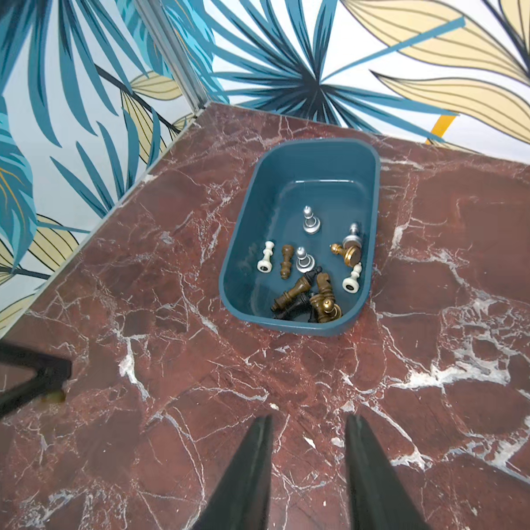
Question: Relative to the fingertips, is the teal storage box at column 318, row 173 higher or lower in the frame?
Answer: The teal storage box at column 318, row 173 is higher in the frame.

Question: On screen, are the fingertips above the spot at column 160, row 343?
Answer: No.

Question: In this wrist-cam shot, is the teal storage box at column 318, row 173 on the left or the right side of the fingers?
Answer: Right.

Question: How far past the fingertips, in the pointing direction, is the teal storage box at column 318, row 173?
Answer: 38.8 centimetres or so.

